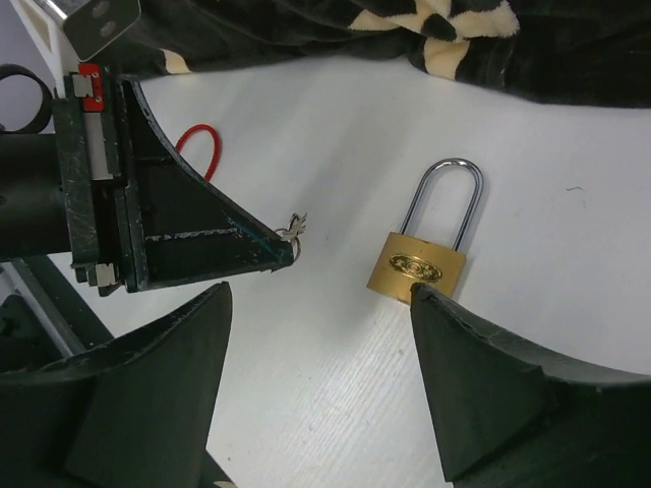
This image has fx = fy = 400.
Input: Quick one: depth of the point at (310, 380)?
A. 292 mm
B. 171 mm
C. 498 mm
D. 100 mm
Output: A
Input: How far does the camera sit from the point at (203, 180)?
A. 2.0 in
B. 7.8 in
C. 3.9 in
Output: B
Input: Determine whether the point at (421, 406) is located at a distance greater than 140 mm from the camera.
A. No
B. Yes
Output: B
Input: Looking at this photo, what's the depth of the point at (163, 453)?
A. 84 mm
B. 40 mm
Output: A
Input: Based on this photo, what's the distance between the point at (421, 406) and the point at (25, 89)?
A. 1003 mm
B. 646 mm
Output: B
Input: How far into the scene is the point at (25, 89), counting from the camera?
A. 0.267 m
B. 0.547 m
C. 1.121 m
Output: B
